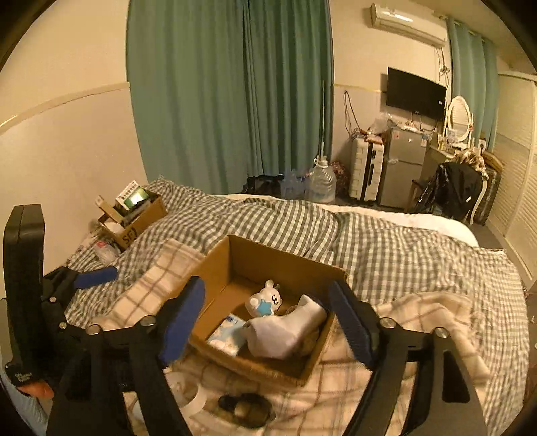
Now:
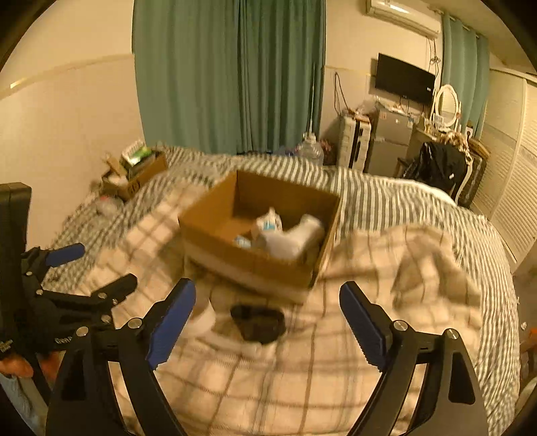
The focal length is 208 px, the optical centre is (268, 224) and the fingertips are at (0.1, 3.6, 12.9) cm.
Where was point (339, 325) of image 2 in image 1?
[328, 420]
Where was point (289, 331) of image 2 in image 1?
[278, 416]
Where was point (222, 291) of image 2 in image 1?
[213, 372]
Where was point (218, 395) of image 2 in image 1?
out of view
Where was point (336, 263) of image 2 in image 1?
[338, 343]
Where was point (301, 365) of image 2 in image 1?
out of view
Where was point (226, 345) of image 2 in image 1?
[216, 427]
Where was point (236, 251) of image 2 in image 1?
[222, 354]
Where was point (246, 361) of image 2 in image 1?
out of view
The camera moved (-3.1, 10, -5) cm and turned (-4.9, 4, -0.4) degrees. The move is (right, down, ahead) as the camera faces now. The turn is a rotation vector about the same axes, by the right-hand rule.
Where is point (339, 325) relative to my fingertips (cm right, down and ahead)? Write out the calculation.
Same point in image 1: (328, 420)
Lens distortion: too large to triangulate
Depth by eye ≈ 24.2 cm
Right of the camera ≈ 9.5 cm
Down from the camera ≈ 13.5 cm
Offset = (right, down, depth) − fingertips = (9.5, 13.5, 24.2) − (0.1, 3.6, 12.9) = (9.4, 9.9, 11.3) cm
Between the fingers? no
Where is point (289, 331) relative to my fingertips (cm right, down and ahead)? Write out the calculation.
Same point in image 1: (278, 416)
Lens distortion: too large to triangulate
Depth by eye ≈ 27.2 cm
Right of the camera ≈ 3.0 cm
Down from the camera ≈ 15.4 cm
Offset = (right, down, depth) − fingertips = (3.0, 15.4, 27.2) − (0.1, 3.6, 12.9) = (2.9, 11.8, 14.3) cm
Between the fingers? no
